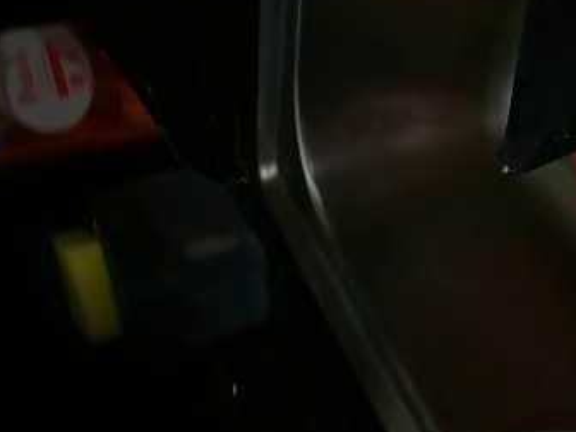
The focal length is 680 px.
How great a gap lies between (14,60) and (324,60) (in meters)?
0.22

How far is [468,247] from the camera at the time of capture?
0.47m

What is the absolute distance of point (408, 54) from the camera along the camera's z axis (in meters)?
0.46

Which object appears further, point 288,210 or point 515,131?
point 288,210

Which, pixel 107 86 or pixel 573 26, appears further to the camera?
pixel 107 86

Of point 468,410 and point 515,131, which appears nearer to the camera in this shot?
point 515,131

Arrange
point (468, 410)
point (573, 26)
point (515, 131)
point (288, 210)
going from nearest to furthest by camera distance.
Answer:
1. point (573, 26)
2. point (515, 131)
3. point (468, 410)
4. point (288, 210)

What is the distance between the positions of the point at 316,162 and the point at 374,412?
0.18 m

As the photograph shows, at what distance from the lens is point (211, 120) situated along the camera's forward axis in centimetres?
8.8

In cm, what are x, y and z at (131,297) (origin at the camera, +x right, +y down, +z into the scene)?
(-11.2, 5.9, 48.8)

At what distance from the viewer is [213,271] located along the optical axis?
1.673 feet

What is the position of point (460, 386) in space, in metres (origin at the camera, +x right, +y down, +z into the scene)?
(0.106, 0.105, 0.406)

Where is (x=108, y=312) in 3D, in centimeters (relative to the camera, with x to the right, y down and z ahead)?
(-13.1, 7.1, 49.8)

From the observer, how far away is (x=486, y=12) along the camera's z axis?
46.1 centimetres

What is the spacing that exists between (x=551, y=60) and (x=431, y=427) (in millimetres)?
340

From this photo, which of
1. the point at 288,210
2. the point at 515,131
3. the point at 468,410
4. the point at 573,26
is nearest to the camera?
the point at 573,26

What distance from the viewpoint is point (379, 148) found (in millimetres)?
484

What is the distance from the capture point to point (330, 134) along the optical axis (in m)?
0.48

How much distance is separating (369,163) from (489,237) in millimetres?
99

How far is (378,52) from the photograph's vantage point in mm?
455

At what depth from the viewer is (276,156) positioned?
514 mm

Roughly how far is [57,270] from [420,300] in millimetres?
278

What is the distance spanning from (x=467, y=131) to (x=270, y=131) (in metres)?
0.14
